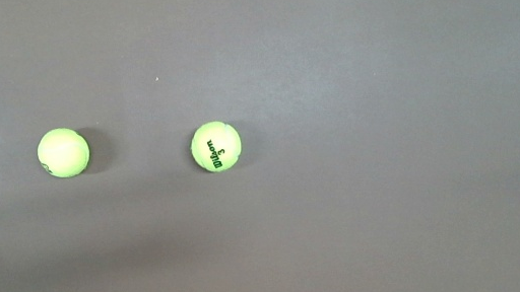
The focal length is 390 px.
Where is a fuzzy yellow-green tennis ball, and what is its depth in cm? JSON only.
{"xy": [63, 150], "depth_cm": 51.7}
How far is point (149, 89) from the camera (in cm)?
56.5
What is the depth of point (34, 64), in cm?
55.7
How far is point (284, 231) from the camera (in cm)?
59.4
